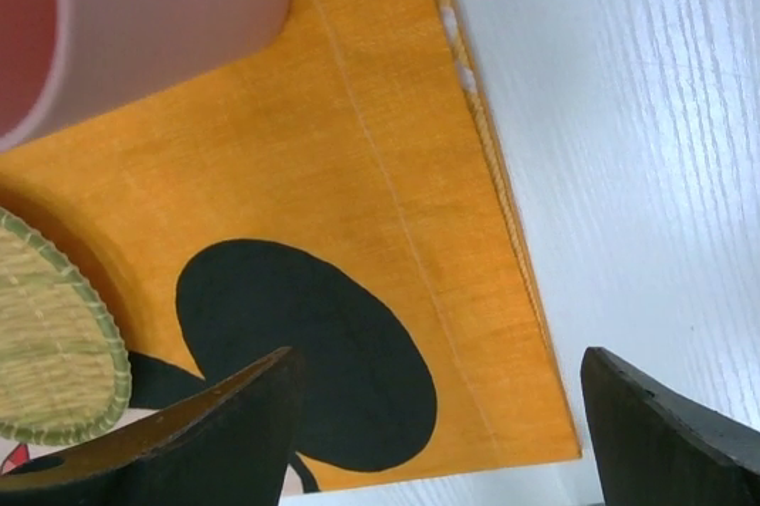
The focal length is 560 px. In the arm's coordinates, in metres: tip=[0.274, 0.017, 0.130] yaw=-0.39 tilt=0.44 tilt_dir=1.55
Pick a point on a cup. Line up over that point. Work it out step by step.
Cup: pixel (144, 6)
Where the gripper would land: (487, 213)
Offset right in the picture ~ -0.070 m
Offset up in the picture ~ 0.083 m
Picture right, in the arm's axes = (cos(yaw), sin(yaw)) = (cos(-0.39), sin(-0.39)) = (0.925, -0.380)
Picture up, in the arm's axes = (-sin(yaw), cos(yaw)) = (0.380, 0.925)
Move = offset right * picture right + offset up * picture up = -0.070 * (0.925, -0.380) + 0.083 * (0.380, 0.925) = (-0.033, 0.103) m
New position = tip + move = (0.274, 0.017) + (-0.033, 0.103) = (0.241, 0.120) m
Distance to move = sqrt((-0.033)**2 + 0.103**2) = 0.108 m
Lined up already (within 0.02 m)? 0.108 >= 0.02, so no
